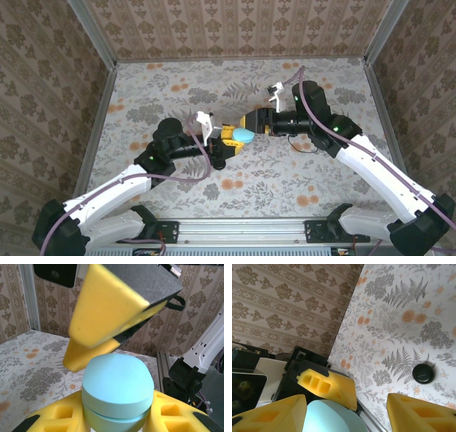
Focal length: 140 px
(1) The surface at (196, 365) — depth?
A. 0.085 meters
B. 0.041 meters
C. 0.359 meters
D. 0.175 meters
Solution: C
(2) Tell me how far into the scene the surface at (208, 400) sits, measured from the camera.
A. 0.827 meters
B. 0.293 meters
C. 1.390 meters
D. 0.492 meters
Solution: D
(3) Of the surface at (191, 343) and the turquoise charging case near (117, 386), which sits deeper in the scene?
A. the surface at (191, 343)
B. the turquoise charging case near (117, 386)
Solution: A
(4) which one is more distant the surface at (168, 366) or the surface at (204, 375)
A. the surface at (168, 366)
B. the surface at (204, 375)
Solution: A
(5) Work out how far the surface at (201, 278) is from the camera's viewpoint.
A. 0.281 meters
B. 0.549 meters
Solution: B
